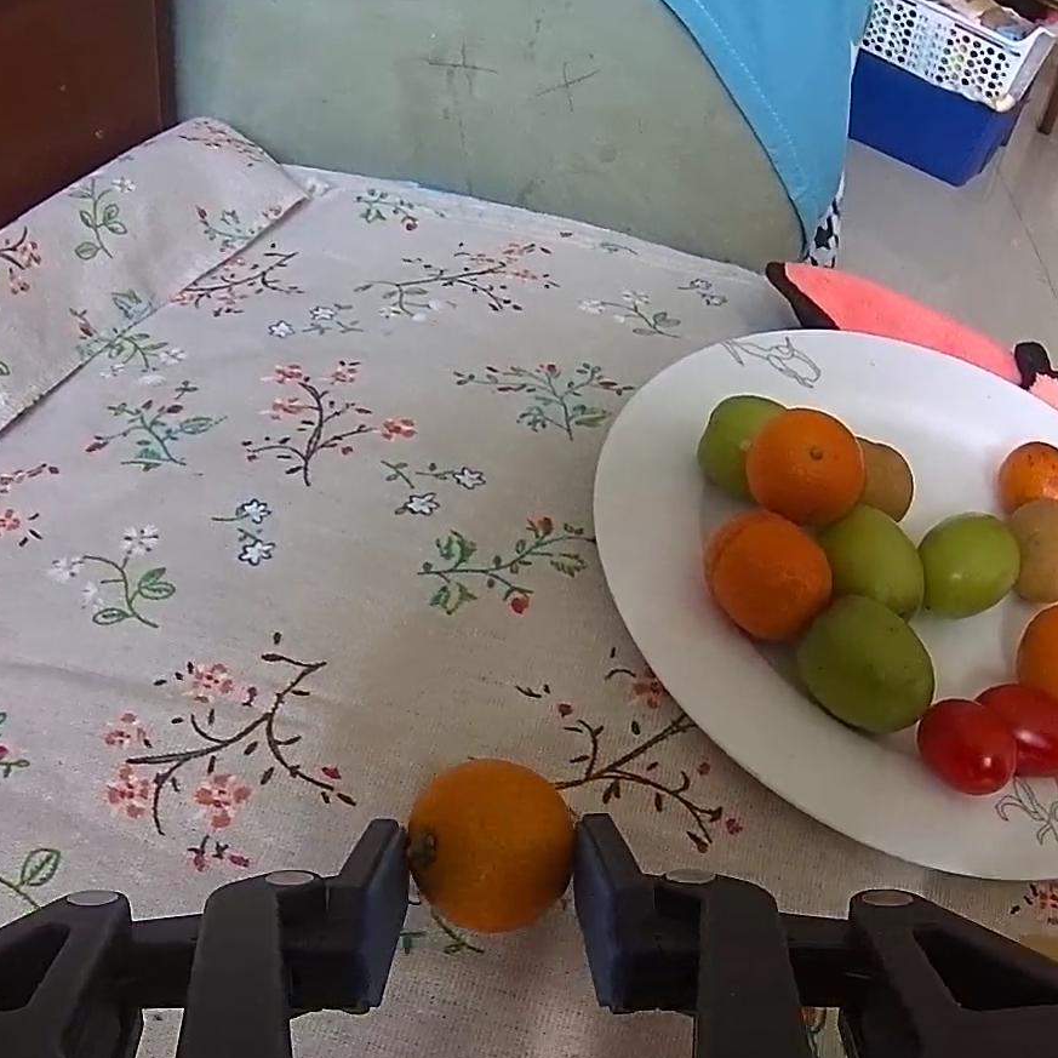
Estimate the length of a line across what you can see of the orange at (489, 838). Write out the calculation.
Real size: about 3.0 cm
Opposite edges: (489, 759), (489, 934)
Size in the image = 934 - 759 = 175 px
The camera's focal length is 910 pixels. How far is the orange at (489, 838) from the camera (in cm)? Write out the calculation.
Depth = focal length * real size / size in the image = 910 * 3.0 / 175 = 15.6 cm
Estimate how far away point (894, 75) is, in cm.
135.7
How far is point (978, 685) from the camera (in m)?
0.217
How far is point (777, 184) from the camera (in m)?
0.349
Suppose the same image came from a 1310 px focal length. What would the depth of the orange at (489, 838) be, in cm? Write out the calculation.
Depth = focal length * real size / size in the image = 1310 * 3.0 / 175 = 22.5 cm
